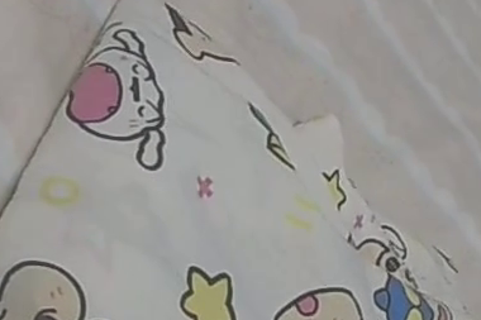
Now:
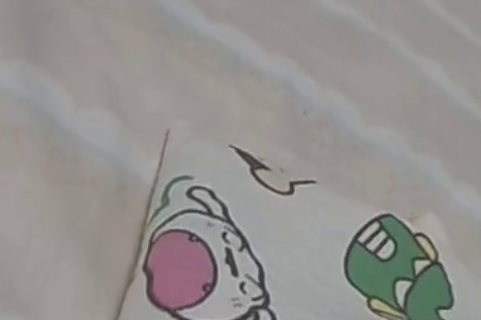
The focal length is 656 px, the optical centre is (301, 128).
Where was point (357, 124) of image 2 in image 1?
[292, 29]
